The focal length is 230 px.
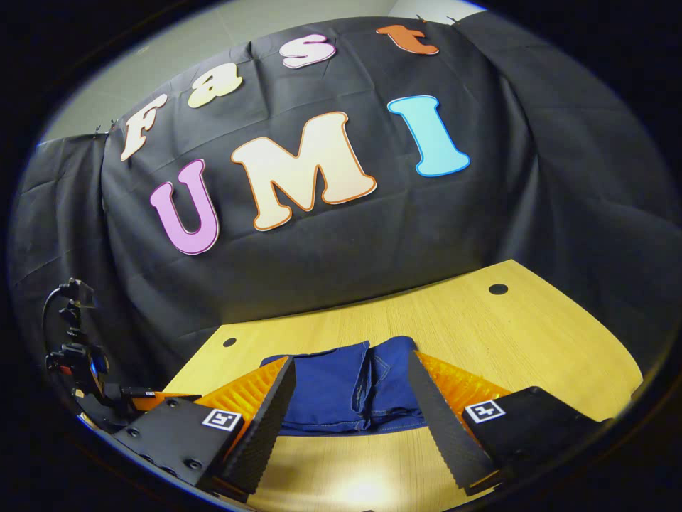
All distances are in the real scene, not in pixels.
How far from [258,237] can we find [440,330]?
593mm

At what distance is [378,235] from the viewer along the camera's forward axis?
0.667 m

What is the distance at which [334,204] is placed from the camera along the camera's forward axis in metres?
0.652

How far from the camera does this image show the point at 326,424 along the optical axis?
0.961 ft

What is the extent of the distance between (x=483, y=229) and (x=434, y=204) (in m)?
0.200

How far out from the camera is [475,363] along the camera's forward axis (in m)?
0.354

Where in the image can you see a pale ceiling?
[206, 35]

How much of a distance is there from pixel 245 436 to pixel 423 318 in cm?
57.8

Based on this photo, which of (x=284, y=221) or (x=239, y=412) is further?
(x=284, y=221)

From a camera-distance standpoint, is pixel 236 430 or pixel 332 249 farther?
pixel 332 249

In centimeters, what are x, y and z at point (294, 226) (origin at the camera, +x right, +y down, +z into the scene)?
(-13.5, -10.1, 67.6)

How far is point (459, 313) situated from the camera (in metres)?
0.529

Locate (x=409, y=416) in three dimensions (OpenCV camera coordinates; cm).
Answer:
(11.2, 28.6, 27.8)

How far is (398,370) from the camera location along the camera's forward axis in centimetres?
36.8

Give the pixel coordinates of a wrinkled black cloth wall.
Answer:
(567, 212)

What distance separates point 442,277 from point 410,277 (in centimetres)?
11.4

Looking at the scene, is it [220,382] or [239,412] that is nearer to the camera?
[239,412]

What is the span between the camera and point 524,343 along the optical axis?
0.339 metres

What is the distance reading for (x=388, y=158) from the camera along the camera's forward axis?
60.2 cm
